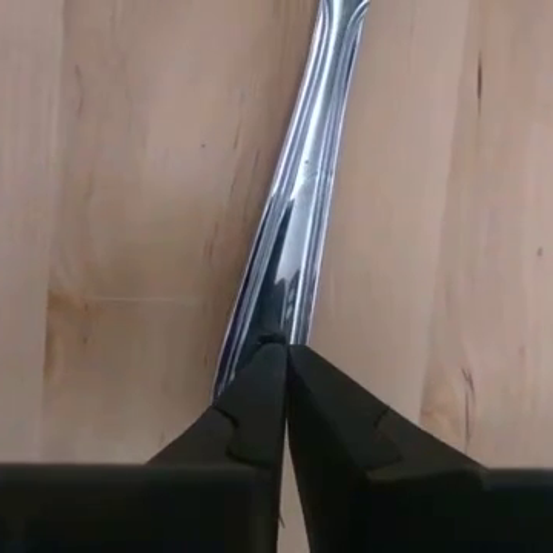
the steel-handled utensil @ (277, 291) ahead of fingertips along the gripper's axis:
7 mm
